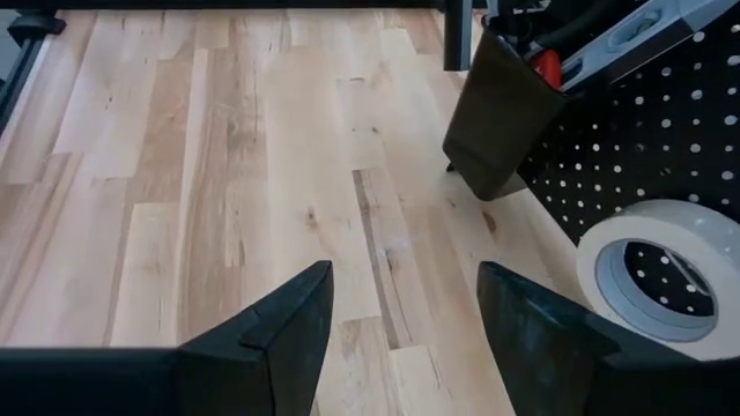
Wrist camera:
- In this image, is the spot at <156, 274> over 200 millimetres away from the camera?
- yes
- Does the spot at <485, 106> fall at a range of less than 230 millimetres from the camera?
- no
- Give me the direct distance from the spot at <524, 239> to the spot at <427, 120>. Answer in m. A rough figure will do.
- 0.19 metres
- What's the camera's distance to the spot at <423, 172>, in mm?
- 430 millimetres
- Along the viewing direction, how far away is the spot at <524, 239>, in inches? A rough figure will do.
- 16 inches
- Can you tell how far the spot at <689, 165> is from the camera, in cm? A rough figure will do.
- 25 centimetres
